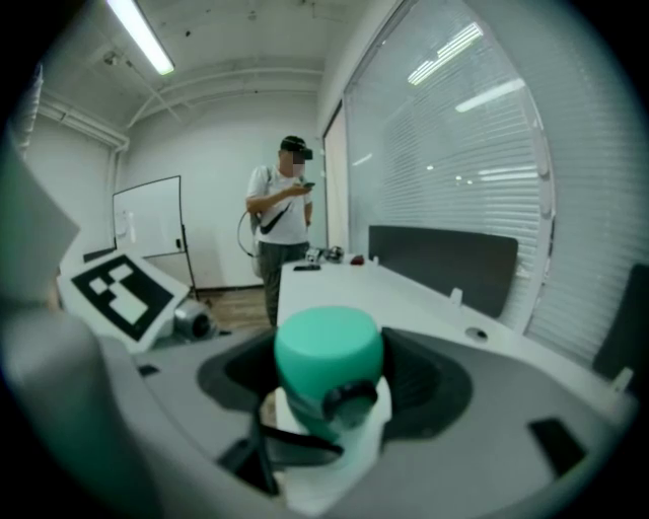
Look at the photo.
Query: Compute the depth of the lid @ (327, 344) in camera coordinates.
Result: The depth is 65 mm.
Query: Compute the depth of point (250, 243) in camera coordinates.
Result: The depth is 2313 mm.
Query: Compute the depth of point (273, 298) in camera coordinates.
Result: The depth is 1175 mm.
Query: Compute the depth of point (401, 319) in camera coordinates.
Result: The depth is 414 mm.
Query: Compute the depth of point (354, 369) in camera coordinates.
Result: The depth is 59 mm.
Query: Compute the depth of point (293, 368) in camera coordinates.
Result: The depth is 61 mm.
